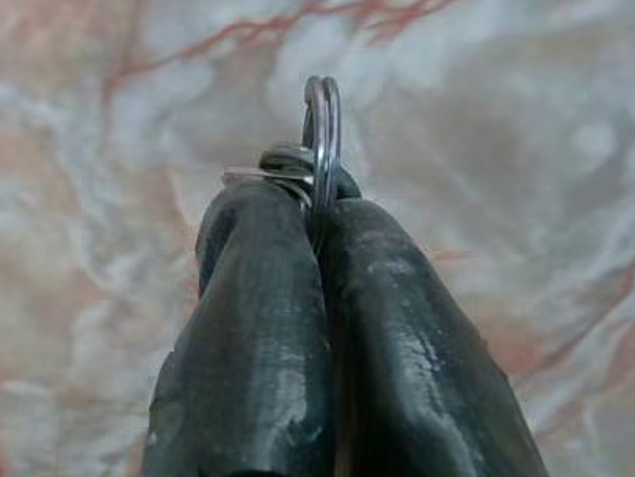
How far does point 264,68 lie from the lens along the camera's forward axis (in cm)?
29.9

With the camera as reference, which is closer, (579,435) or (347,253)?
(347,253)

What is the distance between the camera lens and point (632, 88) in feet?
1.10

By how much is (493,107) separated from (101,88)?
7.74 inches

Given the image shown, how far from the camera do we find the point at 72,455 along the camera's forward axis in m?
0.42

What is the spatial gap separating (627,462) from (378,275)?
19.91 inches

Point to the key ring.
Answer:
[322, 140]

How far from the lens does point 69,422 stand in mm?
401

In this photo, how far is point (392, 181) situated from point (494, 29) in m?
0.09

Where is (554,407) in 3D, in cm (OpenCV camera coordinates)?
(16.1, 11.6, 44.8)

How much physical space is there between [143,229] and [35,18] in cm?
11.8

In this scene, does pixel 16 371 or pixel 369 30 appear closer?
pixel 369 30

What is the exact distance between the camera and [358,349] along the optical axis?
64 millimetres

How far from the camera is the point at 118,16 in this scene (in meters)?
0.28

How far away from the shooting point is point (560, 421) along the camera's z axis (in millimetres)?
457

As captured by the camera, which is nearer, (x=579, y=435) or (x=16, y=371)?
(x=16, y=371)

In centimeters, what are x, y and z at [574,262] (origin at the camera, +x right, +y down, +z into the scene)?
(15.2, 1.4, 38.6)

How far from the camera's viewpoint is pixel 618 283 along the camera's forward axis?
40.0 centimetres
